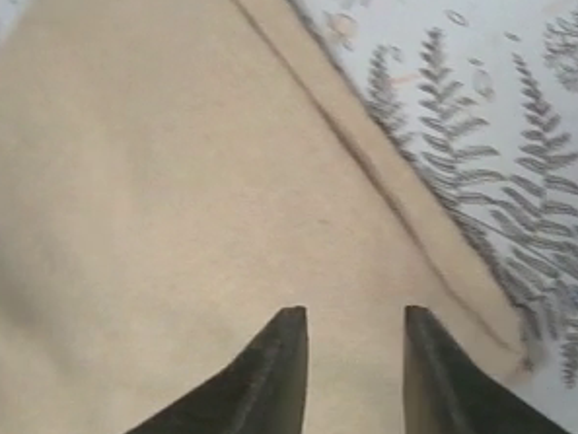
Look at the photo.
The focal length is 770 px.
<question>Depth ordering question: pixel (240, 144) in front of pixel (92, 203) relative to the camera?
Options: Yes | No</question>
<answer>Yes</answer>
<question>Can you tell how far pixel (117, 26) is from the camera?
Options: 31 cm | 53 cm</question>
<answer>31 cm</answer>
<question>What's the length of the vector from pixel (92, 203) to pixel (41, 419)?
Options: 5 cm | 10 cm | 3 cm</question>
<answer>10 cm</answer>
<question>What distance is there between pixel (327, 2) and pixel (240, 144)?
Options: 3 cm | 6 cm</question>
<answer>6 cm</answer>
